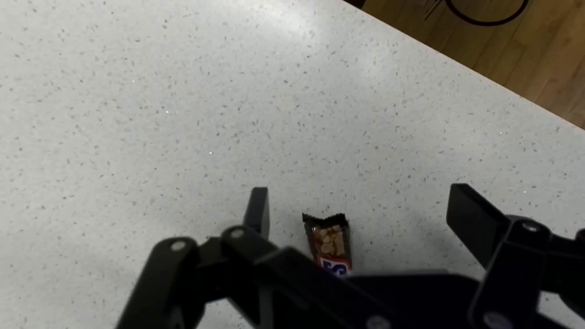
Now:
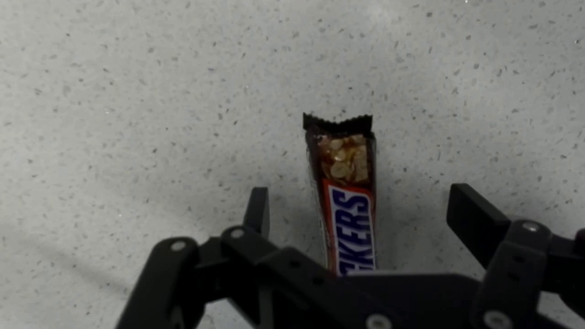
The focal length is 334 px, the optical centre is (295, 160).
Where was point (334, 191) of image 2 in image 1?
[324, 261]
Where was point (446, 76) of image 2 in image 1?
[391, 183]
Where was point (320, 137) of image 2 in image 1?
[313, 228]
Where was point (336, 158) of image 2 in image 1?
[324, 240]
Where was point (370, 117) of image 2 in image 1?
[343, 214]
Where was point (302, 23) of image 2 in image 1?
[299, 156]
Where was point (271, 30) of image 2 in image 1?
[280, 160]
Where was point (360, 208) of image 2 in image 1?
[341, 272]
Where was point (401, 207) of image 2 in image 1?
[371, 268]
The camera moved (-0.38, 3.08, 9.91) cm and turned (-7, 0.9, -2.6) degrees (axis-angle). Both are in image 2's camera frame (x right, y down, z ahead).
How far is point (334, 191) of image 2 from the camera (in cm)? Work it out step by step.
In image 1: (324, 261)
Lens distortion: small
With the camera's turn undone = (324, 261) rotated by (7, -0.9, 2.6) degrees = (314, 219)
Disparity in y = 219 - 191 = 28 px
Pixels from centre = 219 - 160 = 59 px
Depth = (focal length * move down - pixels from centre * move ahead) / disparity = (334 * 3.08 - 59 * 9.91) / 28 = (1028.72 - 584.69) / 28 = 444.03 / 28 = 15.9 cm
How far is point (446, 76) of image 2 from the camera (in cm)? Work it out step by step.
In image 1: (391, 183)
Lens distortion: small
With the camera's turn undone = (391, 183) rotated by (7, -0.9, 2.6) degrees = (385, 146)
Disparity in y = 146 - 76 = 70 px
Pixels from centre = 146 - 160 = -14 px
Depth = (focal length * move down - pixels from centre * move ahead) / disparity = (334 * 3.08 - (-14) * 9.91) / 70 = (1028.72 - (-138.74)) / 70 = 1167.46 / 70 = 16.7 cm
